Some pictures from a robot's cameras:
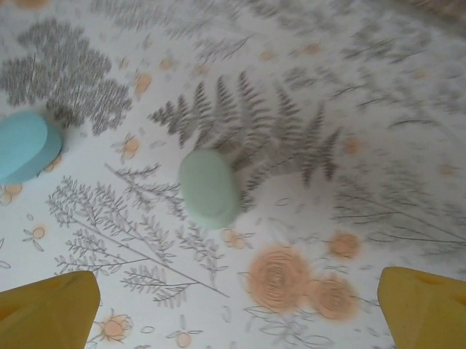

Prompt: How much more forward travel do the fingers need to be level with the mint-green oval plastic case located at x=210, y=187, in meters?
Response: 0.116

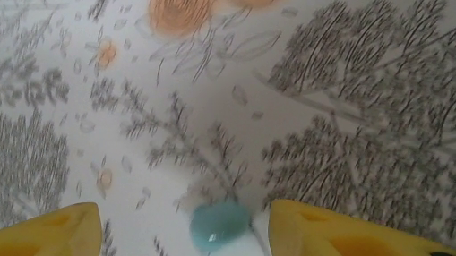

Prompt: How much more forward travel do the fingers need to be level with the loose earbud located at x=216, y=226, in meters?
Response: 0.022

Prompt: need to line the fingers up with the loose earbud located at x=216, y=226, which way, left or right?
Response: right

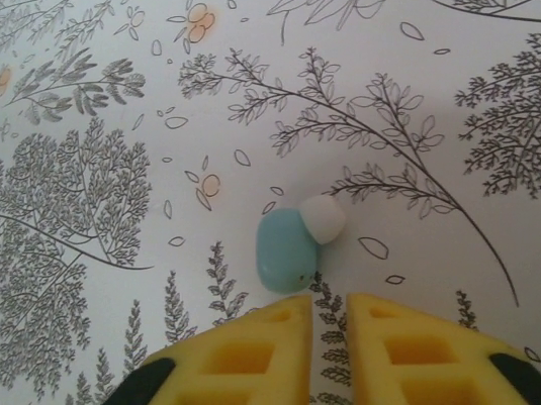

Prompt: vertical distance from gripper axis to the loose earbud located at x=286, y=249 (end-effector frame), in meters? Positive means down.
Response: -0.009

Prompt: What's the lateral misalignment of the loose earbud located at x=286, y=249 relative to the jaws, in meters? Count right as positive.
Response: -0.011

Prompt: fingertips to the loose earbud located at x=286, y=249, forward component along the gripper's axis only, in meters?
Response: 0.013

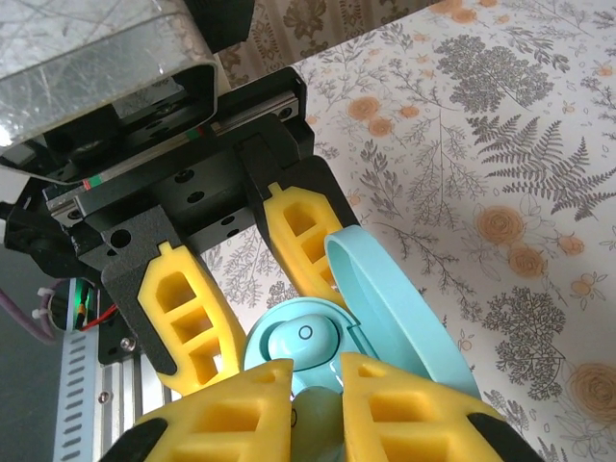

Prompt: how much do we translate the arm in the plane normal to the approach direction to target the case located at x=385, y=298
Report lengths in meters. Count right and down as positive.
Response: (0.015, -0.025)

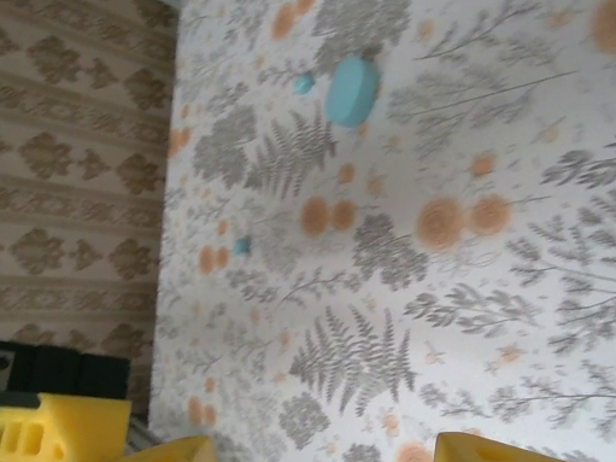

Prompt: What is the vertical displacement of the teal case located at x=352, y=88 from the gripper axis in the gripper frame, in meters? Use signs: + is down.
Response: -0.046

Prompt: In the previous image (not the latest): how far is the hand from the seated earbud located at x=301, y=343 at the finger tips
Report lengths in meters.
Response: 0.016

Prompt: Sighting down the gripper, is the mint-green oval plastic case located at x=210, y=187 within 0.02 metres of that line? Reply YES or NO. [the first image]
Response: NO

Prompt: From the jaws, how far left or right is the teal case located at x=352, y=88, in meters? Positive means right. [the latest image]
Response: 0.031

